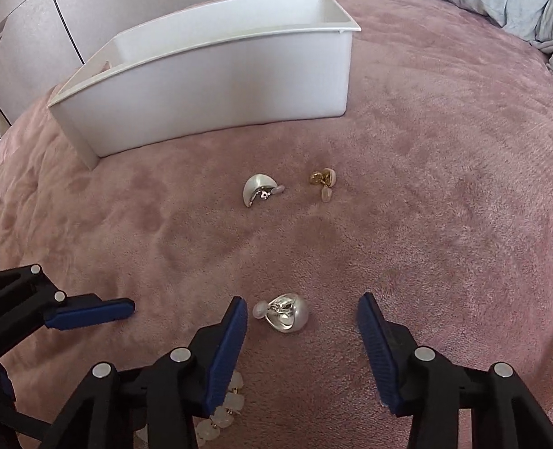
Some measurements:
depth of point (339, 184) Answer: 18.3 cm
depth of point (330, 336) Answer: 12.2 cm
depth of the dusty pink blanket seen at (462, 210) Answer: 14.5 cm
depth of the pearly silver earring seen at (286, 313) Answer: 12.5 cm
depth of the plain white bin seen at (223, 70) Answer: 19.5 cm
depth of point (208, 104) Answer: 22.4 cm
